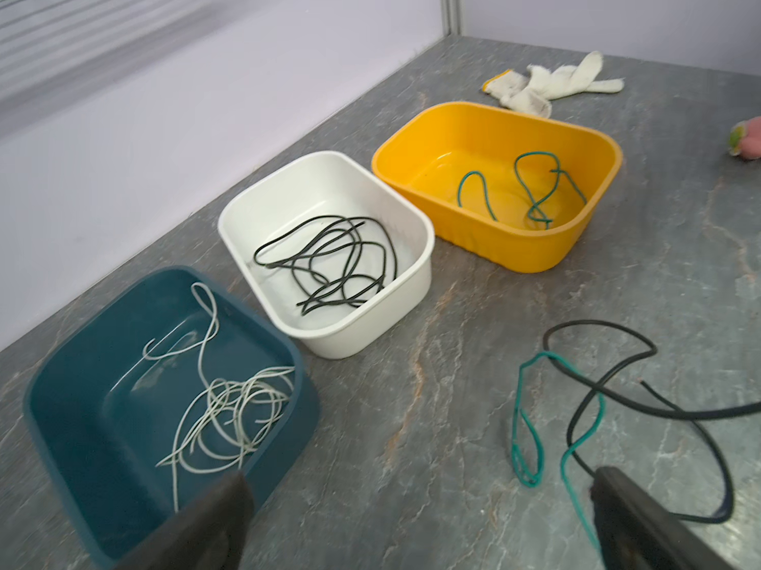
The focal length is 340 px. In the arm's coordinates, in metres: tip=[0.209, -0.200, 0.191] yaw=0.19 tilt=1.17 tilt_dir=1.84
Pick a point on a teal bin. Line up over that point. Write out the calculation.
Teal bin: pixel (106, 402)
Going straight down, the gripper lands at: (458, 558)
Error right in the picture ≈ -0.335 m
Error up in the picture ≈ 0.123 m
Picture right, in the arm's axes = (cos(yaw), sin(yaw)) = (cos(0.19), sin(0.19)) = (0.982, 0.189)
Picture up, in the arm's axes = (-sin(yaw), cos(yaw)) = (-0.189, 0.982)
Move = error right × picture right + error up × picture up = -0.335 × (0.982, 0.189) + 0.123 × (-0.189, 0.982) = (-0.352, 0.057) m
Goal = tip + move = (0.209, -0.200) + (-0.352, 0.057) = (-0.143, -0.143) m
Distance to move = √((-0.352)² + 0.057²) = 0.357 m
Lined up already (within 0.02 m)? 0.357 ≥ 0.02, so no
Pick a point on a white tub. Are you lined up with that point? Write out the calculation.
White tub: pixel (324, 183)
Going straight down, the gripper lands at: (458, 558)
Error right in the picture ≈ -0.135 m
Error up in the picture ≈ 0.371 m
Picture right, in the arm's axes = (cos(yaw), sin(yaw)) = (cos(0.19), sin(0.19)) = (0.982, 0.189)
Picture up, in the arm's axes = (-sin(yaw), cos(yaw)) = (-0.189, 0.982)
Move = error right × picture right + error up × picture up = -0.135 × (0.982, 0.189) + 0.371 × (-0.189, 0.982) = (-0.203, 0.339) m
Goal = tip + move = (0.209, -0.200) + (-0.203, 0.339) = (0.006, 0.139) m
Distance to move = √((-0.203)² + 0.339²) = 0.395 m
Lined up (within 0.02 m)? 0.395 ≥ 0.02, so no
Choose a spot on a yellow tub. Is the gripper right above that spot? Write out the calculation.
Yellow tub: pixel (464, 137)
Going straight down, the gripper lands at: (458, 558)
Error right in the picture ≈ 0.051 m
Error up in the picture ≈ 0.424 m
Picture right, in the arm's axes = (cos(yaw), sin(yaw)) = (cos(0.19), sin(0.19)) = (0.982, 0.189)
Picture up, in the arm's axes = (-sin(yaw), cos(yaw)) = (-0.189, 0.982)
Move = error right × picture right + error up × picture up = 0.051 × (0.982, 0.189) + 0.424 × (-0.189, 0.982) = (-0.030, 0.426) m
Goal = tip + move = (0.209, -0.200) + (-0.030, 0.426) = (0.179, 0.226) m
Distance to move = √((-0.030)² + 0.426²) = 0.427 m
Lined up (within 0.02 m)? 0.427 ≥ 0.02, so no
